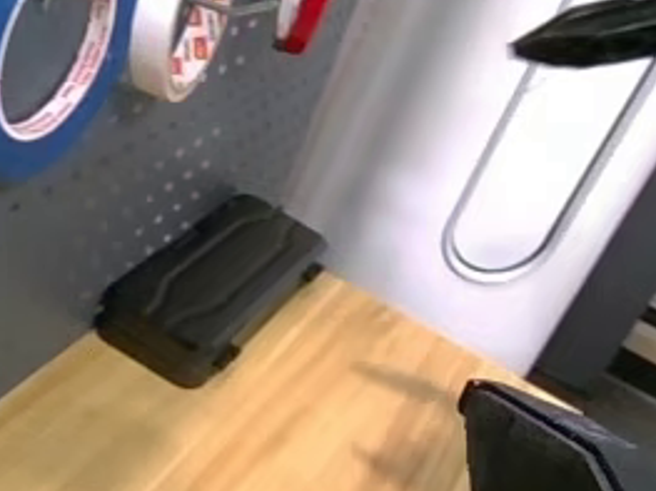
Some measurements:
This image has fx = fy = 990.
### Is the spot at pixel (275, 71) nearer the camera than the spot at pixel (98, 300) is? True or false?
False

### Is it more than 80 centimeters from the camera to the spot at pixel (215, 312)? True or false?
False

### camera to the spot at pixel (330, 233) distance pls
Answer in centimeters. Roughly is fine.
112 centimeters from the camera.

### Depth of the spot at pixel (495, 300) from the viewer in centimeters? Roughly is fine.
Looks like 114 centimeters.

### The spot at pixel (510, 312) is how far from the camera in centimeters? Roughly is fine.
Around 115 centimeters.

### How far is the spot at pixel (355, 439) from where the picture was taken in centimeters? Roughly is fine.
About 63 centimeters from the camera.

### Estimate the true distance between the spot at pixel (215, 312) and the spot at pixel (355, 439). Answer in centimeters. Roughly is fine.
That's roughly 12 centimeters.

